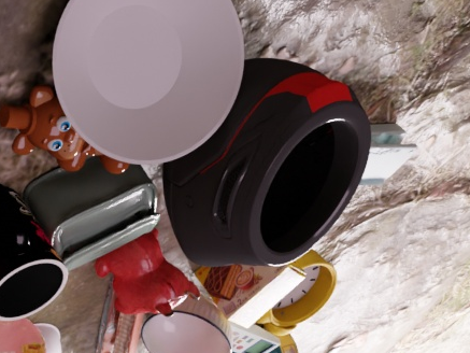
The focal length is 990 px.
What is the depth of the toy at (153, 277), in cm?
107.3
